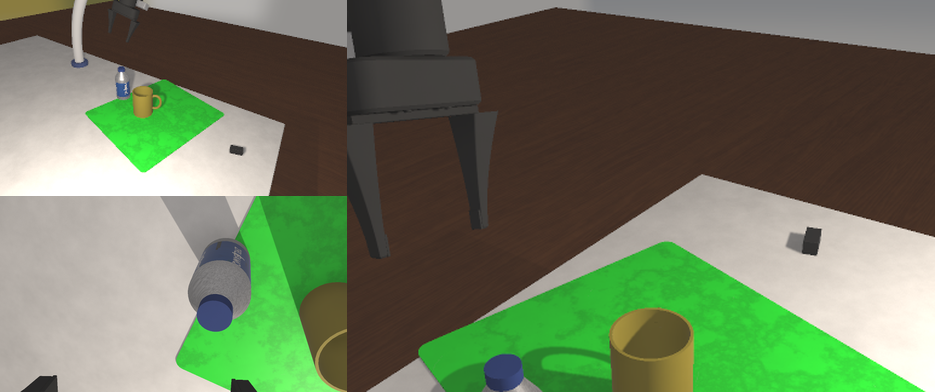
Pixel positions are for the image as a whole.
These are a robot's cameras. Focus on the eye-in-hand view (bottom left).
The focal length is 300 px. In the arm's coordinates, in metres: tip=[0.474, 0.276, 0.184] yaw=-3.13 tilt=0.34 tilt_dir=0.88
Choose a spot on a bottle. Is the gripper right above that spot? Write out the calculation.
Bottle: pixel (221, 284)
Where the gripper would land: (208, 240)
Offset right in the image: about 0.025 m
Offset up in the image: about -0.005 m
Image right, in the arm's axes = (cos(yaw), sin(yaw)) = (cos(-3.13), sin(-3.13)) = (-1.000, -0.012)
Image up, in the arm's axes = (-sin(yaw), cos(yaw)) = (0.012, -1.000)
Move = offset right * image right + offset up * image up = 0.025 * (-1.000, -0.012) + (-0.005) * (0.012, -1.000) = (-0.025, 0.005) m
Target = tip + move = (0.474, 0.276) + (-0.025, 0.005) = (0.449, 0.281) m
Distance to move = sqrt((-0.025)^2 + 0.005^2) = 0.025 m
Lined up (within 0.02 m)? 0.025 >= 0.02, so no
